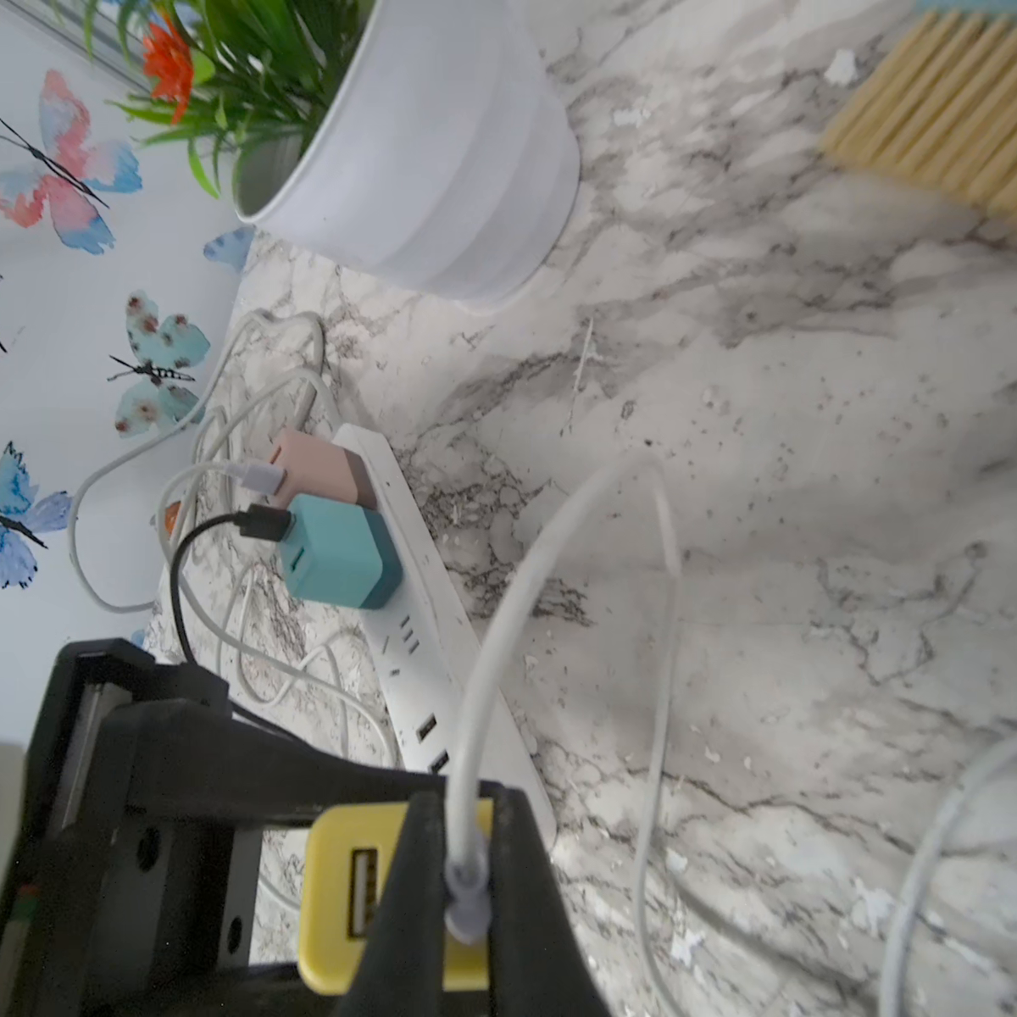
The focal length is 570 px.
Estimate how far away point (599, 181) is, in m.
0.25
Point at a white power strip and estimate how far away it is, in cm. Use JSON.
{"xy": [423, 637], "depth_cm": 23.5}
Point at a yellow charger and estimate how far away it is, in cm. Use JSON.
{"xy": [355, 831], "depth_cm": 9.4}
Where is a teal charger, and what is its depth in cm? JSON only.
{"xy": [338, 556], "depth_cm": 23.6}
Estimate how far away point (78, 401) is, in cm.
61.7
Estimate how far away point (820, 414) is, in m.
0.16
